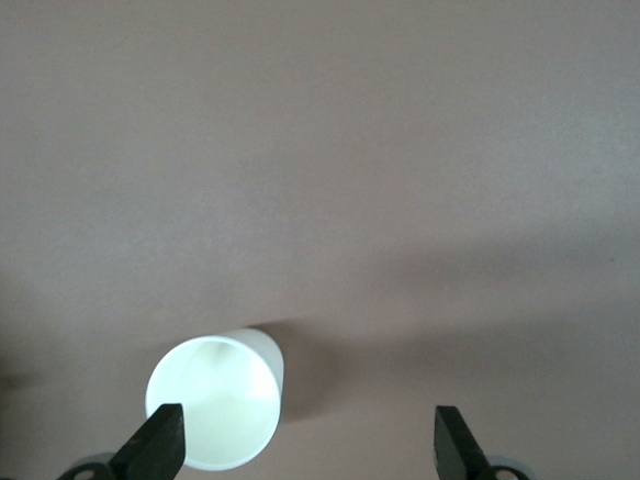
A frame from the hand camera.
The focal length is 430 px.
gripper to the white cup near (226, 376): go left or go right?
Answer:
Left
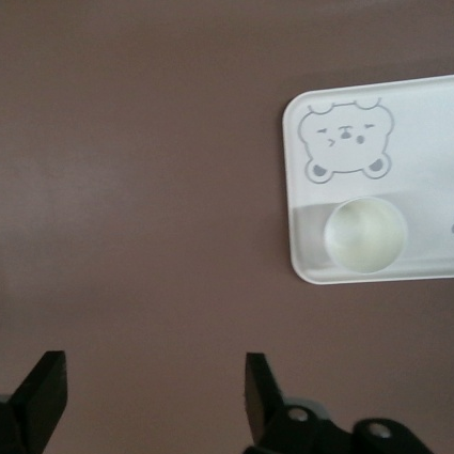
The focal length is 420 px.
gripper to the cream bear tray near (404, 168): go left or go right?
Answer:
Right
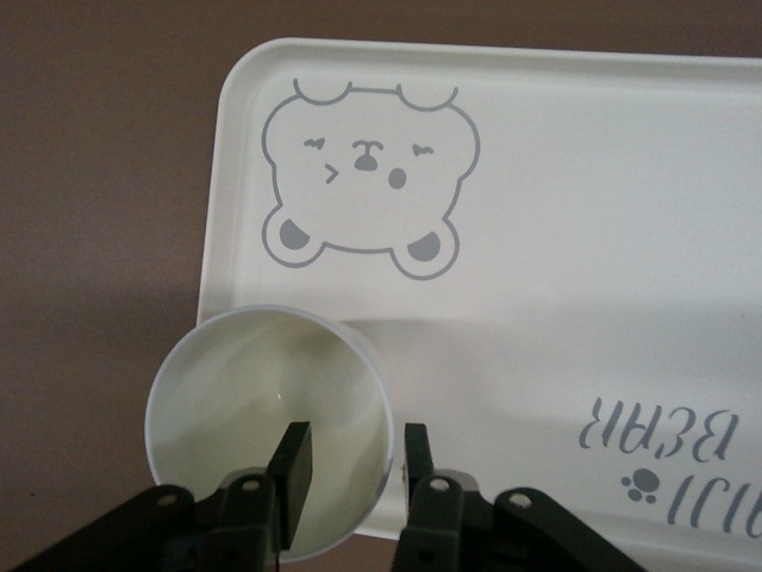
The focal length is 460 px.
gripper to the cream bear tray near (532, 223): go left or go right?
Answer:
Right
